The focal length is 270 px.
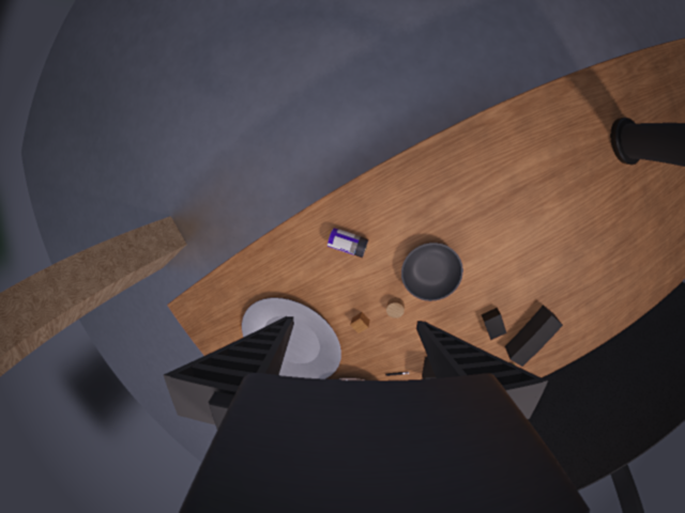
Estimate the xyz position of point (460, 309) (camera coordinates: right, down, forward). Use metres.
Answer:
(0.218, 0.098, 0.454)

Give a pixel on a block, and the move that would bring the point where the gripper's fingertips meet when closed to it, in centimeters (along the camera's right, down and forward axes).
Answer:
[360, 322], offset (2.5, 8.6, 34.6)

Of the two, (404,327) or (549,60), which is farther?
(549,60)

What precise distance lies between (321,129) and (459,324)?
38.15 inches

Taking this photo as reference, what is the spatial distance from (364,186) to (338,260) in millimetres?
138

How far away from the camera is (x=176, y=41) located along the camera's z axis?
1007 mm

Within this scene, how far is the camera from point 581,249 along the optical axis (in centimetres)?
35.8

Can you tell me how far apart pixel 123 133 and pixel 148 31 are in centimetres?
75.8

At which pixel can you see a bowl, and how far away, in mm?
(431, 271), 438 mm

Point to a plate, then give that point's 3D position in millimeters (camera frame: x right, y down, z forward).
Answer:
[306,341], at (-77, 183, 551)

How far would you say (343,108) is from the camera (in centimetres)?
102.3

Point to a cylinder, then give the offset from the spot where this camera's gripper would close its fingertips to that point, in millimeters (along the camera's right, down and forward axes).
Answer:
(395, 307), offset (86, 55, 324)

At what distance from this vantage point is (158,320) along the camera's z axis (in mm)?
1829

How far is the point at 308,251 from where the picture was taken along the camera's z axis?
1.572ft

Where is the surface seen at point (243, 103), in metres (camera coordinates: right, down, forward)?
(-0.483, -0.749, 1.093)

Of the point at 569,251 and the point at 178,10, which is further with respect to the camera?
the point at 178,10

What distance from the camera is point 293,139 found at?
1115 mm

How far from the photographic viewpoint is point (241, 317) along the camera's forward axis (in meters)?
0.577

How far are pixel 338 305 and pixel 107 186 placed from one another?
220.7cm

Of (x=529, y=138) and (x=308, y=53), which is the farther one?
(x=308, y=53)

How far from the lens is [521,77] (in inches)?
30.96

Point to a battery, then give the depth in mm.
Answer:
[348, 243], 423 mm
